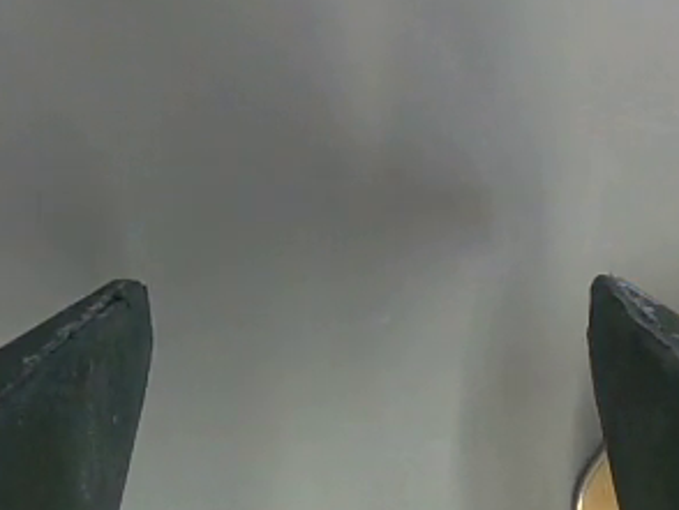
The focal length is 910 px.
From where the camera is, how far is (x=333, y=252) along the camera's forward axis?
0.16 metres

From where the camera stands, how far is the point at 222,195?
0.15 metres

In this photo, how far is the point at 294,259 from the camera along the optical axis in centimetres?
15.7

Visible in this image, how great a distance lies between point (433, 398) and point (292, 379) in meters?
0.03

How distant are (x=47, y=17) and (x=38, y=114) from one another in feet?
0.05

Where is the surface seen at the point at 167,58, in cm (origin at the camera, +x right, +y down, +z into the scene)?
(-2.7, -3.1, 14.1)

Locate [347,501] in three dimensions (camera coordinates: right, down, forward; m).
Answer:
(0.002, 0.047, 0.175)

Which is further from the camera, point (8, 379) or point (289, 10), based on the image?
point (289, 10)

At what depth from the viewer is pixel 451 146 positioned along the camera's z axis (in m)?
0.16

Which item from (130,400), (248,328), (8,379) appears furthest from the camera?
(248,328)

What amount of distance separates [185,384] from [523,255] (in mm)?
65

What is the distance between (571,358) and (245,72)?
0.276 feet

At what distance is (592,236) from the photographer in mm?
168

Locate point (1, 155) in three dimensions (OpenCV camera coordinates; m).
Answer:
(-0.053, -0.016, 0.140)

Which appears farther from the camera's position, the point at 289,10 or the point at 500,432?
the point at 500,432

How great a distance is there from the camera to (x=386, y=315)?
0.16 meters

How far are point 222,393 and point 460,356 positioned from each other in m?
0.04

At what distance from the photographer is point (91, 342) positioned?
12.1cm

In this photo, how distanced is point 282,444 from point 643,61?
95 millimetres

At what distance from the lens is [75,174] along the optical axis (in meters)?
0.14

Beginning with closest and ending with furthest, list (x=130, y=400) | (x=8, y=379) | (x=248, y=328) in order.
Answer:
1. (x=8, y=379)
2. (x=130, y=400)
3. (x=248, y=328)

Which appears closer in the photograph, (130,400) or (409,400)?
(130,400)

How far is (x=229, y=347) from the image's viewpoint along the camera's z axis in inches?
6.28
